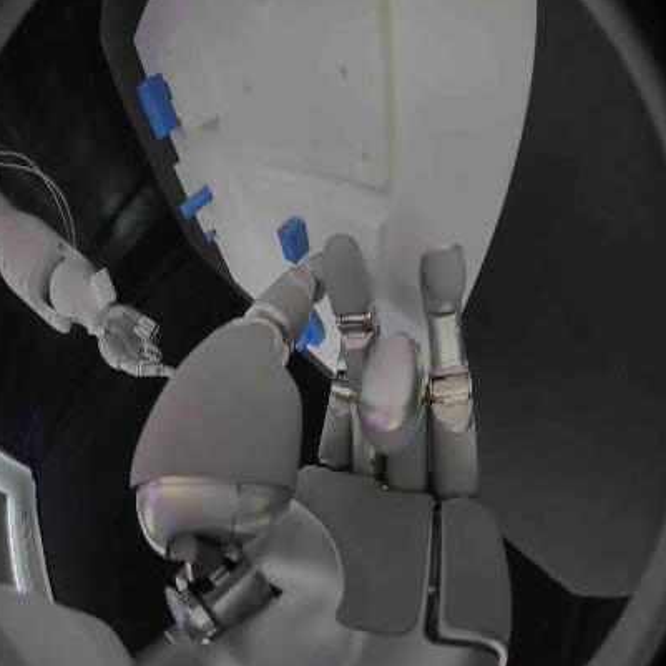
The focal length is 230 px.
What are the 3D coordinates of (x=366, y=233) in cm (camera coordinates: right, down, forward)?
(1.9, -4.5, 12.1)

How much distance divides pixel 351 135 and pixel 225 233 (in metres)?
0.234

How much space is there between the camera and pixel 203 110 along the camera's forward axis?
0.427 ft

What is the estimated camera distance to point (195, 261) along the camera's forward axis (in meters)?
1.027

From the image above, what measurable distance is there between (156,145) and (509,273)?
52.1 centimetres

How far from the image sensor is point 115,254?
0.695 meters

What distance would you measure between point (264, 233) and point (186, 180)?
0.167m

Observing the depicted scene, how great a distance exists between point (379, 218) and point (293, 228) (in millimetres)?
58

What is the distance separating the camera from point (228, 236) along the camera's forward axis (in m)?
0.261

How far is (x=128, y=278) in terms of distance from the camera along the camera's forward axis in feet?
2.616

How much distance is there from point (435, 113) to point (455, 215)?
3.5cm

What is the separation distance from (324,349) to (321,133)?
0.205 meters

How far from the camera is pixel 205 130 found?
159 millimetres

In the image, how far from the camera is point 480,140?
61mm

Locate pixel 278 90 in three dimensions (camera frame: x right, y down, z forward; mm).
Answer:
(-26, -103, 90)

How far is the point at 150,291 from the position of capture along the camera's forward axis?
923 mm

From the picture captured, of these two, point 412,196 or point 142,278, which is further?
point 142,278

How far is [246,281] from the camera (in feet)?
1.125

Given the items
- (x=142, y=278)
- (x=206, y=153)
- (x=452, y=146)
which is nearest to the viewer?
(x=452, y=146)

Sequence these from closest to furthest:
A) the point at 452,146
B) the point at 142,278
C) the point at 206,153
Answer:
the point at 452,146 → the point at 206,153 → the point at 142,278

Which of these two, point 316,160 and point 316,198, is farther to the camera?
point 316,198

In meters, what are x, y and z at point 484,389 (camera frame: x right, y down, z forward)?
(0.106, 0.031, 0.136)

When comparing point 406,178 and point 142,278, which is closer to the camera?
point 406,178
